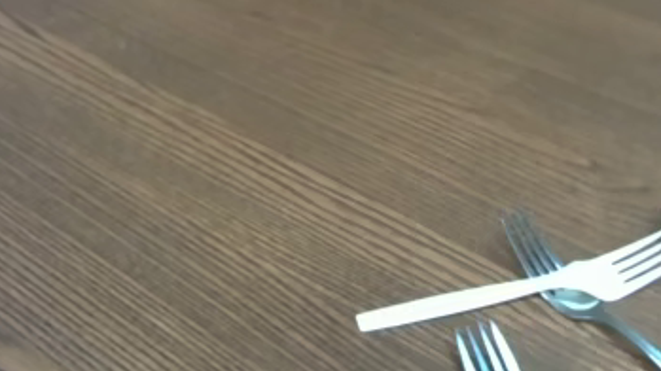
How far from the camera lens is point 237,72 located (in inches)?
16.53

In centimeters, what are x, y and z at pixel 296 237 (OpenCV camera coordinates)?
(-1.6, 2.6, 31.2)

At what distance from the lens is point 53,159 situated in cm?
34.4

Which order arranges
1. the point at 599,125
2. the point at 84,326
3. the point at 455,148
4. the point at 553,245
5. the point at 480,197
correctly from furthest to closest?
1. the point at 599,125
2. the point at 455,148
3. the point at 480,197
4. the point at 553,245
5. the point at 84,326

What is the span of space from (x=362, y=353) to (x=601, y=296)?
12.7 cm

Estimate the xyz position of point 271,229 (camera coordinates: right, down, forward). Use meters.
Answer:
(-0.028, 0.023, 0.315)

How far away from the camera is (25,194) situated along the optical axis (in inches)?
12.72

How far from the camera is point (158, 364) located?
0.254 metres

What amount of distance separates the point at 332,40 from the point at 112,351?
0.929 feet

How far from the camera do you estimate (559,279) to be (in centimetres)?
29.6

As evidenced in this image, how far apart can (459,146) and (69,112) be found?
0.746ft

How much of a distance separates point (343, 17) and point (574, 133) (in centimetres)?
20.0

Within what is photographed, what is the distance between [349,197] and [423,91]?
124 millimetres

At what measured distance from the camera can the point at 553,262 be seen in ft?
1.003

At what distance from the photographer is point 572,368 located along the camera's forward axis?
0.858 ft

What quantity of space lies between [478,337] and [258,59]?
253 mm

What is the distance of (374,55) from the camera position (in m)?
0.453

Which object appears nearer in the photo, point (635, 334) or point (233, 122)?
point (635, 334)

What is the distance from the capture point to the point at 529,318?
0.281 metres

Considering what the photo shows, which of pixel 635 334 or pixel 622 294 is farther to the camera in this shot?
pixel 622 294

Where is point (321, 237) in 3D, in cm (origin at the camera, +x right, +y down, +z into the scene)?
(-0.4, 2.7, 31.3)

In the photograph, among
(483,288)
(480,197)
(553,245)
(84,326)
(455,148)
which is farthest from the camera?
(455,148)
